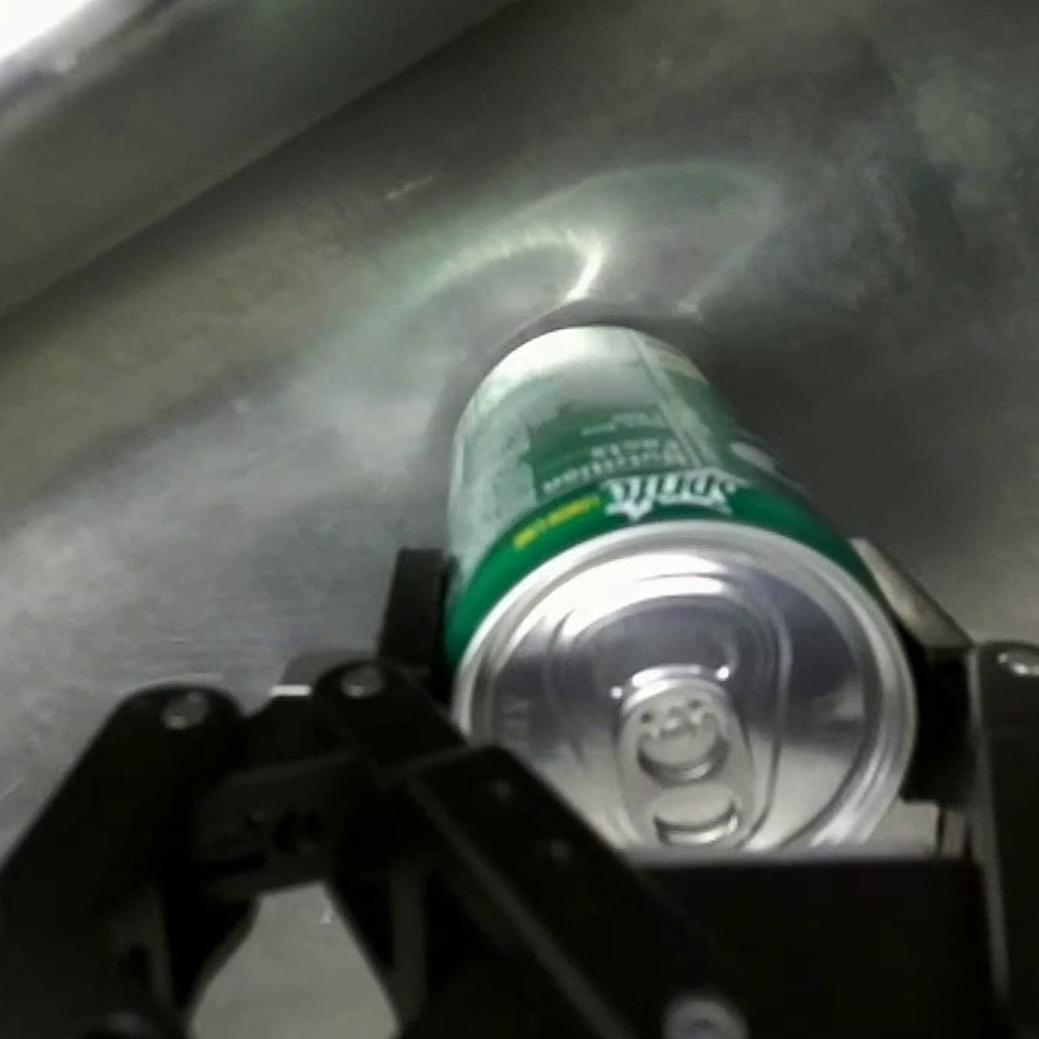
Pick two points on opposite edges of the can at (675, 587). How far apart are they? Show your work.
Real span ≈ 5.0 cm
Edges: (452, 580), (873, 594)
Span in pixels = √((873 - 452)² + (594 - 580)²) = 421 px
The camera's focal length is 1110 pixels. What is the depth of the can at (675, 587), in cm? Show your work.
Distance from the camera = focal length · real span / span in pixels = 1110 · 5.0 / 421 = 13.2 cm
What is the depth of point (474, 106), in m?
0.196
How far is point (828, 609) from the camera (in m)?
0.130
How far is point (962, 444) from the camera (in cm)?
20.9
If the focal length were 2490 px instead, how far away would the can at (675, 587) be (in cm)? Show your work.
Distance from the camera = focal length · real span / span in pixels = 2490 · 5.0 / 421 = 29.6 cm
